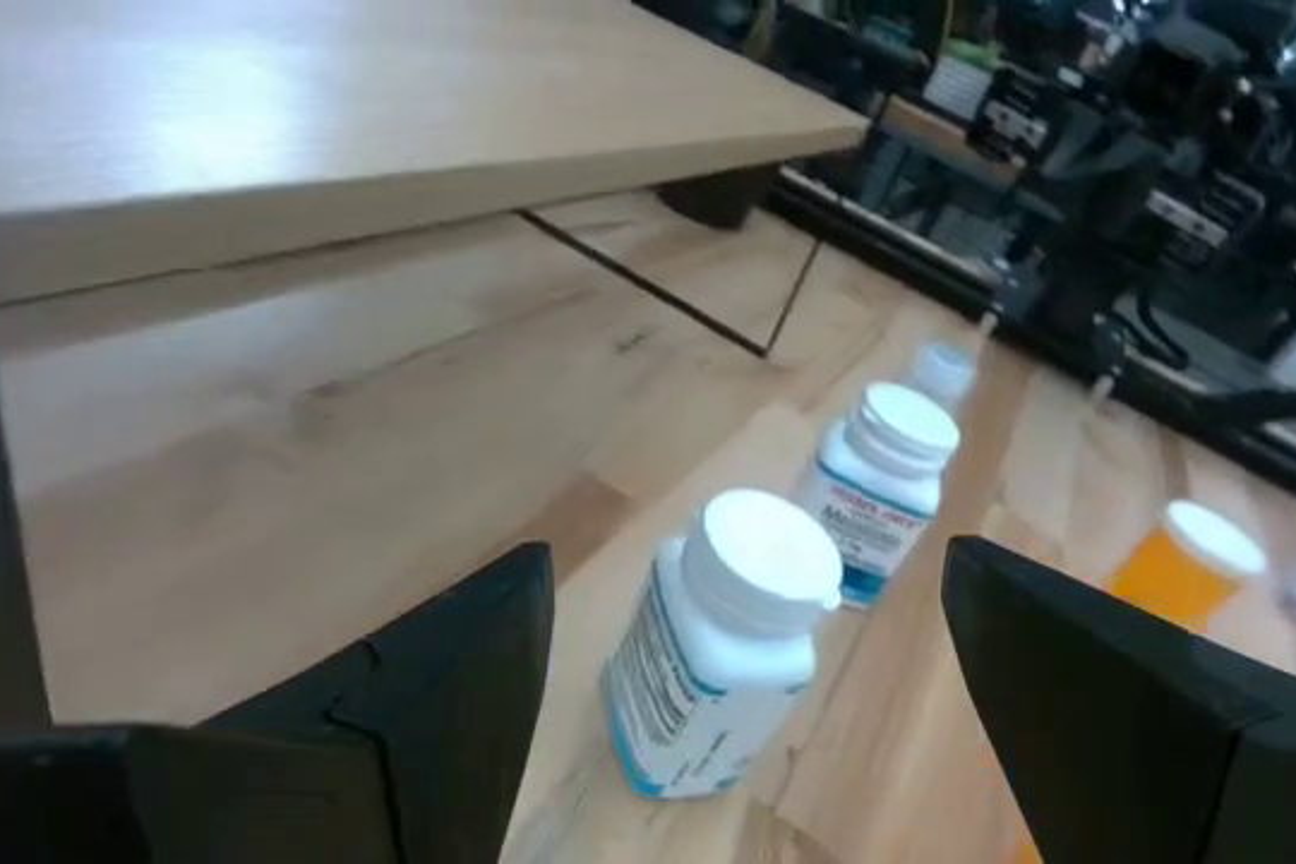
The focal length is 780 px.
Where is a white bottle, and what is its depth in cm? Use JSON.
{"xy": [709, 668], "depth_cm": 19.3}
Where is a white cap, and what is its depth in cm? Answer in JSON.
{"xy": [1210, 538], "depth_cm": 33.8}
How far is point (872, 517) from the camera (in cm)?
29.5
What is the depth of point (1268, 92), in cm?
44.8
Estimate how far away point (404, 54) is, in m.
0.198
